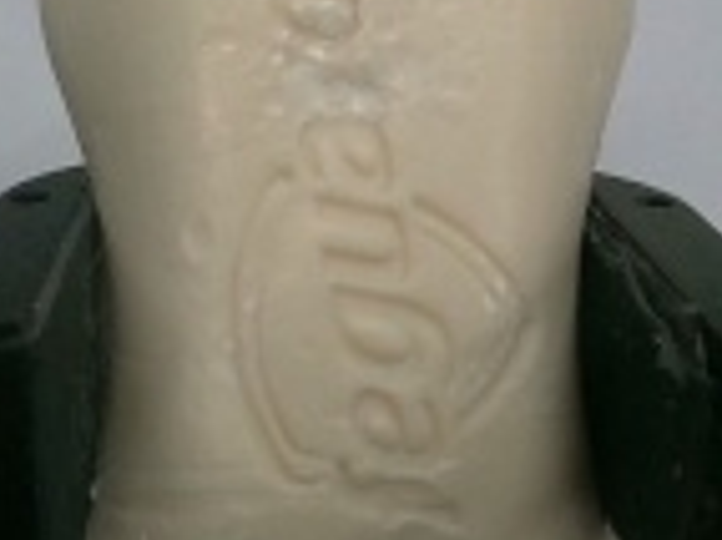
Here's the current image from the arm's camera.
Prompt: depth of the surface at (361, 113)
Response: It's 7.5 centimetres away.

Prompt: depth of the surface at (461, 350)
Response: It's 7.6 centimetres away.

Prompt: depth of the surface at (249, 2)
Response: It's 7.4 centimetres away.

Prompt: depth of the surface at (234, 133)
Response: It's 7.4 centimetres away.

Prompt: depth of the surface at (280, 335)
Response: It's 7.4 centimetres away.

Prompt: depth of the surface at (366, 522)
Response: It's 7.3 centimetres away.

